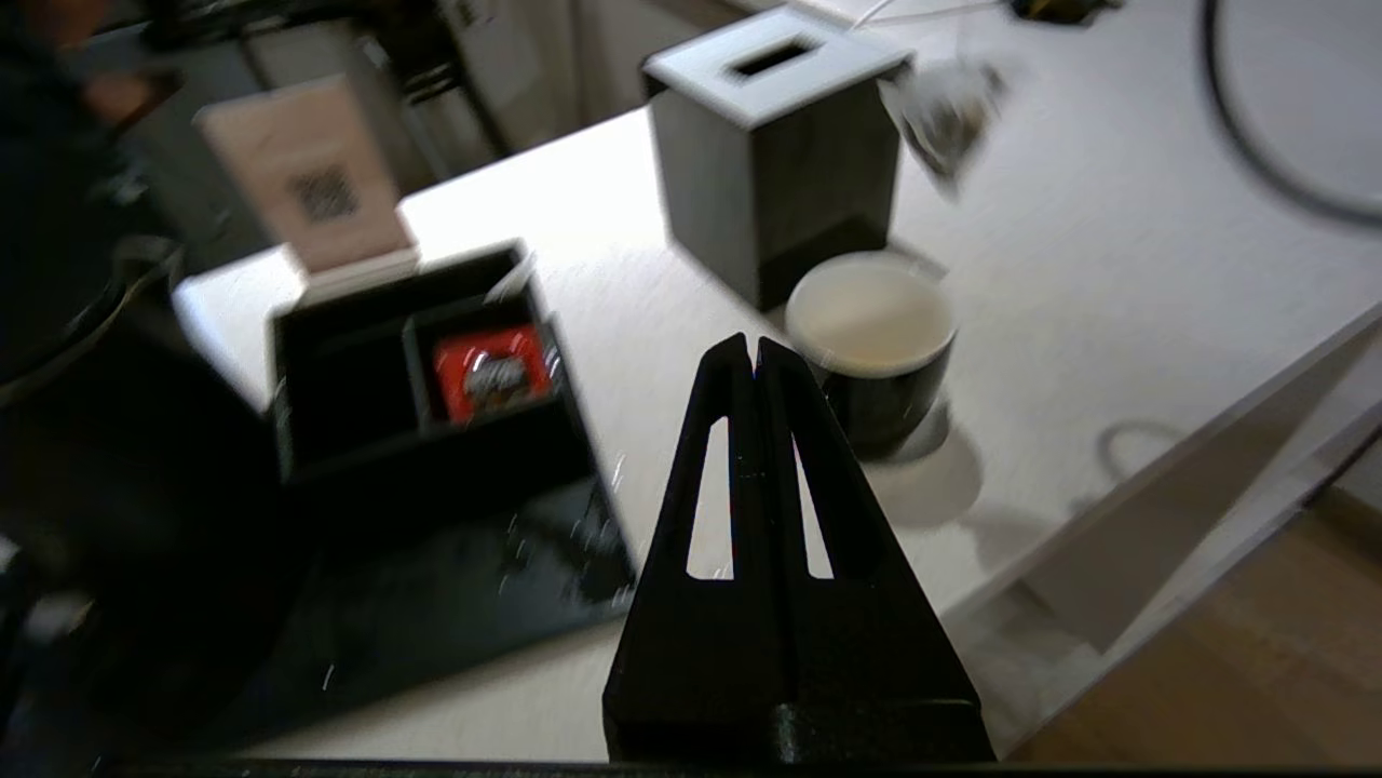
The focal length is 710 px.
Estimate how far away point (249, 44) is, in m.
1.62
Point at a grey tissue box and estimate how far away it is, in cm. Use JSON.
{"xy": [774, 133], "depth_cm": 42.6}
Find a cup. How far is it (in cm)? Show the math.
Pixel: (870, 311)
Opposite edges: (834, 259), (925, 416)
Span in the image = √((925 - 834)² + (416 - 259)²) = 181 px
Real span ≈ 10.4 cm
Depth = focal length × real span / span in the image = 710 × 10.4 / 181 = 40.8 cm
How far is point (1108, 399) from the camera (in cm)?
44.0
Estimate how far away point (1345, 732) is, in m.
1.09
